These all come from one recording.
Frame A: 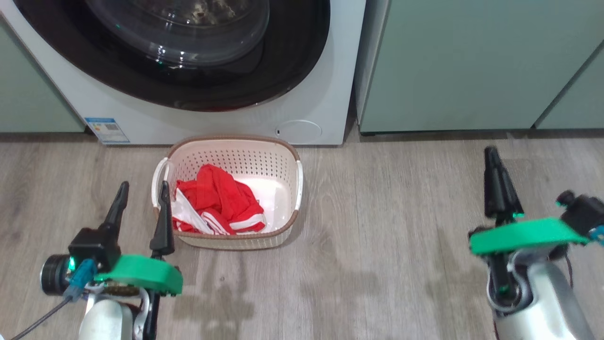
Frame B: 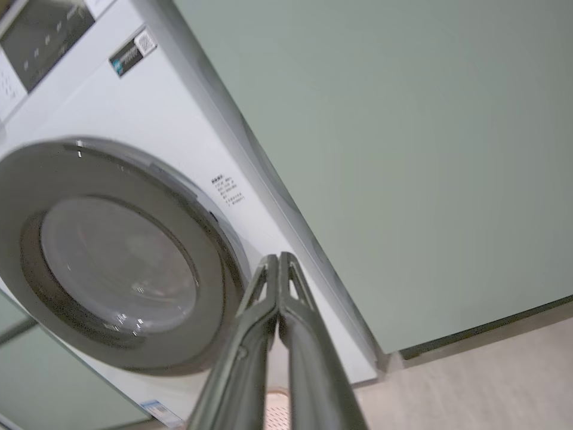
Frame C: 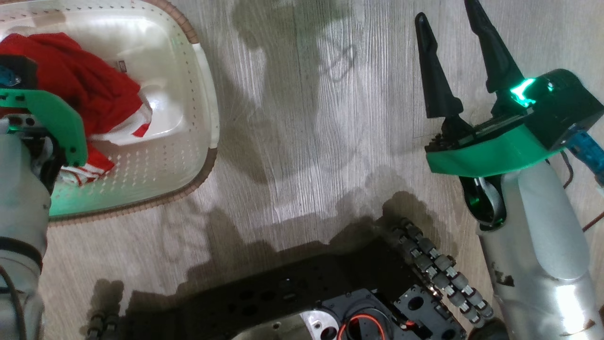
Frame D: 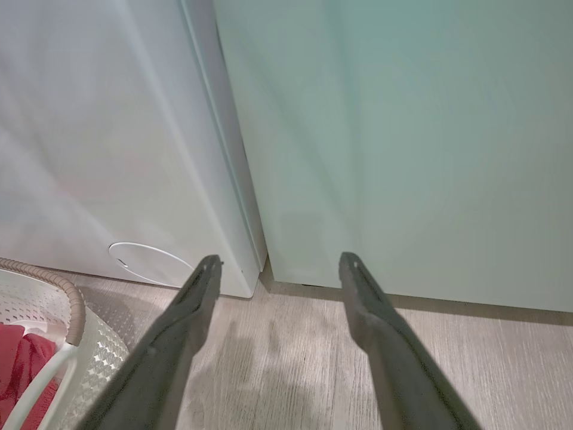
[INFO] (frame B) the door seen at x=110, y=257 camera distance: 21 inches
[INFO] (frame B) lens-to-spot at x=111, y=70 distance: 14 inches
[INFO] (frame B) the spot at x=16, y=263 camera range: 20 inches
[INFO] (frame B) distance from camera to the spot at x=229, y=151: 16 inches
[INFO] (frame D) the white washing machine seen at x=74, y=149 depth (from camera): 8 inches
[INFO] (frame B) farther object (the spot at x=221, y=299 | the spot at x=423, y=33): The spot at x=221, y=299
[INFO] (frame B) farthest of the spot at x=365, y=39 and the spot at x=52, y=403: The spot at x=52, y=403
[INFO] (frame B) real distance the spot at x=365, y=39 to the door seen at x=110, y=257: 22 inches
